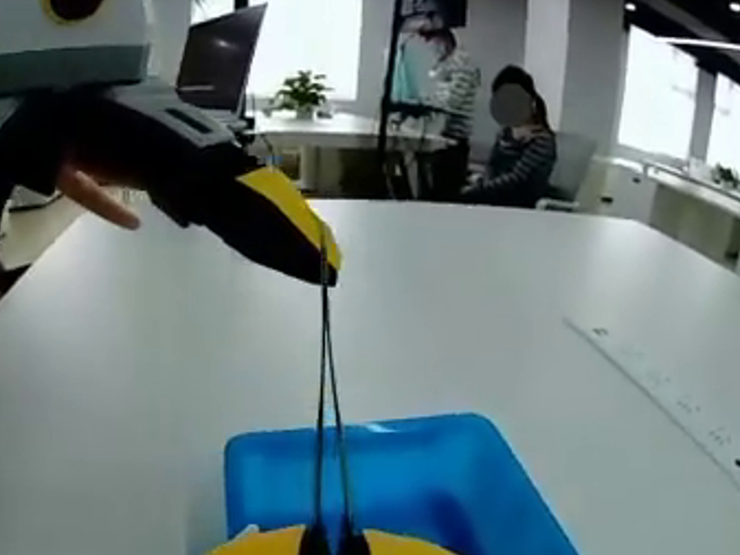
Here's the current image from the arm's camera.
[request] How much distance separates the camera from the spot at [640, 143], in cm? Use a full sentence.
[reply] From where the picture was taken, the spot at [640, 143] is about 454 centimeters away.
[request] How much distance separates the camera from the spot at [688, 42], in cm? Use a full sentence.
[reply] From where the picture was taken, the spot at [688, 42] is about 411 centimeters away.
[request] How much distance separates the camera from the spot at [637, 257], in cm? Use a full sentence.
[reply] From where the picture was taken, the spot at [637, 257] is about 70 centimeters away.
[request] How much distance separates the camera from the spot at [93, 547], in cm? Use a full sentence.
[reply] From where the picture was taken, the spot at [93, 547] is about 16 centimeters away.
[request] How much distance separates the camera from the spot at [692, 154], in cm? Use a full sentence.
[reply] From where the picture was taken, the spot at [692, 154] is about 477 centimeters away.
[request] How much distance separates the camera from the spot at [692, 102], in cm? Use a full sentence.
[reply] From where the picture was taken, the spot at [692, 102] is about 455 centimeters away.
